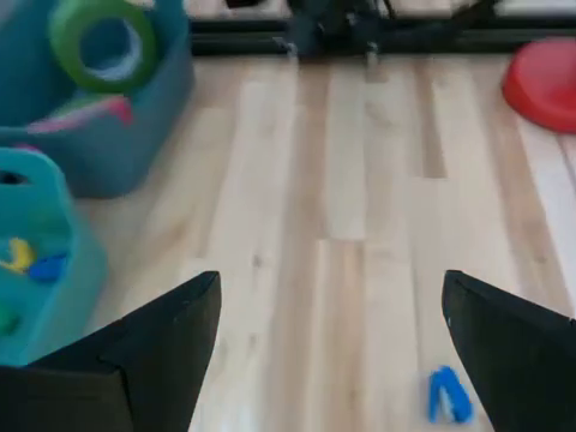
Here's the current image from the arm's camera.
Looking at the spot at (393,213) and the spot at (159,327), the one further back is the spot at (393,213).
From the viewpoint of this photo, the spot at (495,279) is thirteen inches away.
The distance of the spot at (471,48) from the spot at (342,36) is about seven inches.
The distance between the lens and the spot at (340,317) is thirteen inches.
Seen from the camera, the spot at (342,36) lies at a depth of twenty-one inches.
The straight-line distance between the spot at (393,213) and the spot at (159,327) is fourteen inches.
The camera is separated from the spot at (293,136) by eighteen inches.
